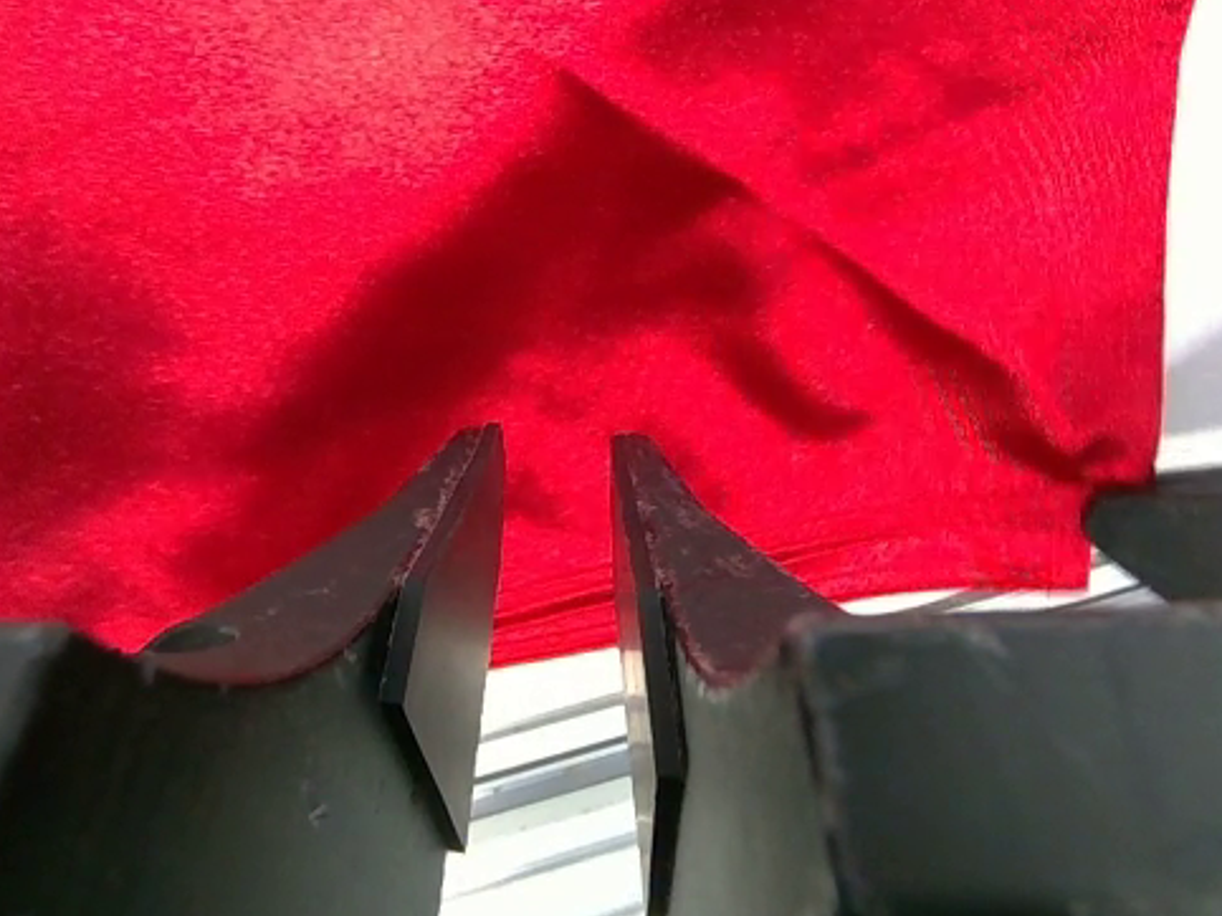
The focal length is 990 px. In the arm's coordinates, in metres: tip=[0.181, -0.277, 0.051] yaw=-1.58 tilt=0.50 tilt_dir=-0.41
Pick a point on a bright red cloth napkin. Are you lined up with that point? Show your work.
Bright red cloth napkin: pixel (284, 102)
Spot straight below the gripper: (513, 335)
Error right in the picture ≈ -0.035 m
Error up in the picture ≈ 0.047 m
Picture right, in the arm's axes = (cos(yaw), sin(yaw)) = (cos(-1.58), sin(-1.58)) = (-0.009, -1.000)
Picture up, in the arm's axes = (-sin(yaw), cos(yaw)) = (1.000, -0.009)
Move = error right · picture right + error up · picture up = -0.035 · (-0.009, -1.000) + 0.047 · (1.000, -0.009) = (0.047, 0.035) m
Goal = tip + move = (0.181, -0.277) + (0.047, 0.035) = (0.228, -0.242) m
Length of the move = √(0.047² + 0.035²) = 0.059 m
Lined up (within 0.02 m)? 0.059 ≥ 0.02, so no
